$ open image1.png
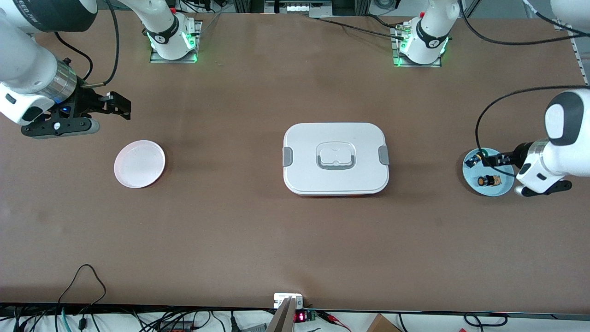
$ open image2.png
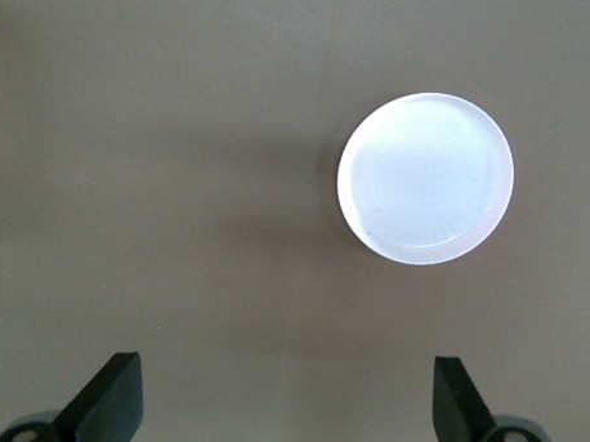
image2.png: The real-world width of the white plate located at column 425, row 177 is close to 188 mm.
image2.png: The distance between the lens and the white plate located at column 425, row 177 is 537 mm.
